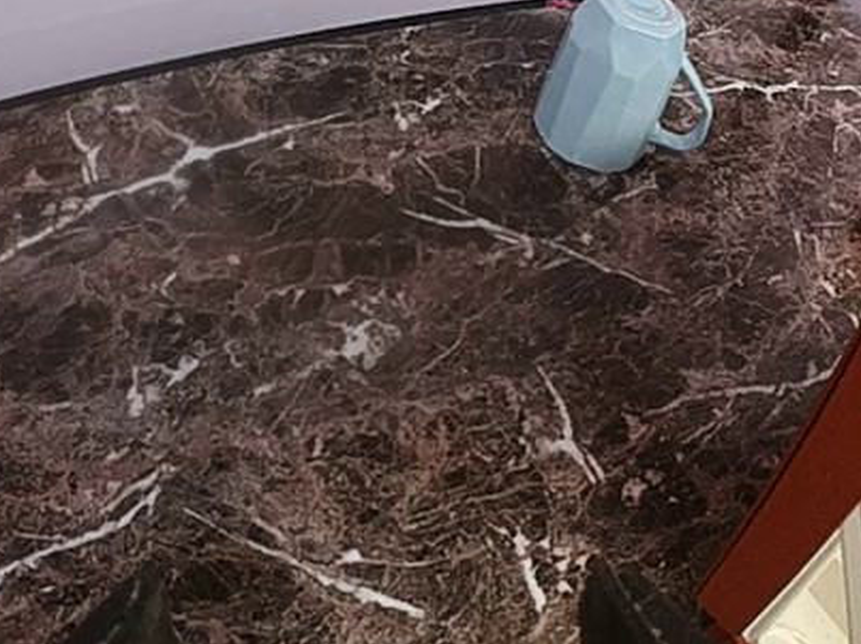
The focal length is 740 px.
Which ways, and how much each, should the gripper shift so its fingertips land on the light-blue mug @ 622,58? -> Right by 5.8 inches, then up by 0.3 inches, then forward by 13.9 inches
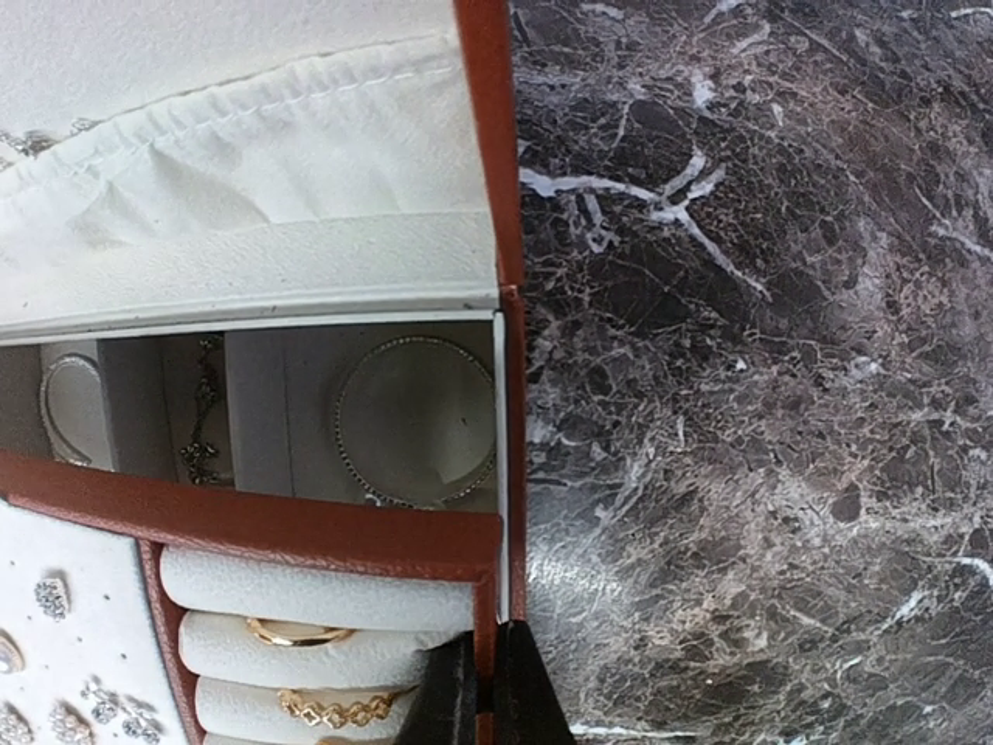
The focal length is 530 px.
Which ways, and how much each, should the gripper shift so its fingertips land on the lid @ 284,159? -> Left by 1.5 inches, then up by 3.3 inches, then forward by 1.5 inches
